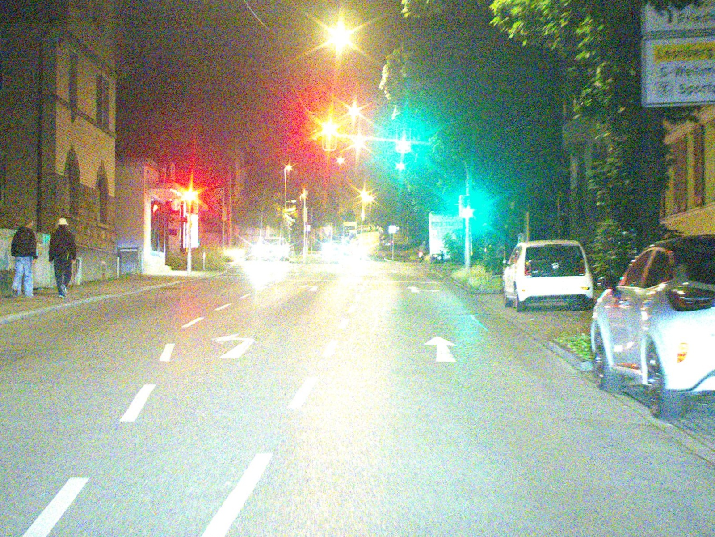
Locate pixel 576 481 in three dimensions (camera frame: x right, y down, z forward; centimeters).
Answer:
(141, 136, 990)

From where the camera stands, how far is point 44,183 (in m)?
41.0

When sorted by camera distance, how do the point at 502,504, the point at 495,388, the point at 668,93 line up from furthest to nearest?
the point at 668,93, the point at 495,388, the point at 502,504

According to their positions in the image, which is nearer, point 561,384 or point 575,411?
point 575,411

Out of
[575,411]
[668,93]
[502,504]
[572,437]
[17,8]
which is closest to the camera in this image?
[502,504]

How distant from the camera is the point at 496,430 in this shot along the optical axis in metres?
12.4

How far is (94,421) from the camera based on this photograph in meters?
12.7

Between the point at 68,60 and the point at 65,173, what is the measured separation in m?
3.02

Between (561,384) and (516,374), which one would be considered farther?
(516,374)

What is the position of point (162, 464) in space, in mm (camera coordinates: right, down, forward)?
(-1337, 1333, 10475)

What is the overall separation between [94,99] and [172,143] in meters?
21.7

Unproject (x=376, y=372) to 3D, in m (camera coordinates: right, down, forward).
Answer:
(0.22, 1.20, 17.96)

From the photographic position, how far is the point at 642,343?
46.3 ft

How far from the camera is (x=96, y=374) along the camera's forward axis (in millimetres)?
16961

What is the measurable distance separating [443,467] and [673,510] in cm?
196

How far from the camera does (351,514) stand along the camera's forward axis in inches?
341

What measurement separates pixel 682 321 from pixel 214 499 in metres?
5.05

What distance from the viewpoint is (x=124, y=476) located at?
9.81 metres

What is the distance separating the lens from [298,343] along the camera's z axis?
2206 cm

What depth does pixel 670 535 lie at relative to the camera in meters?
8.09

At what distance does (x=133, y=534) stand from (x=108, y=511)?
67 centimetres

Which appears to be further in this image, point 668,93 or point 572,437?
point 668,93

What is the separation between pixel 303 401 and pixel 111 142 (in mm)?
33545
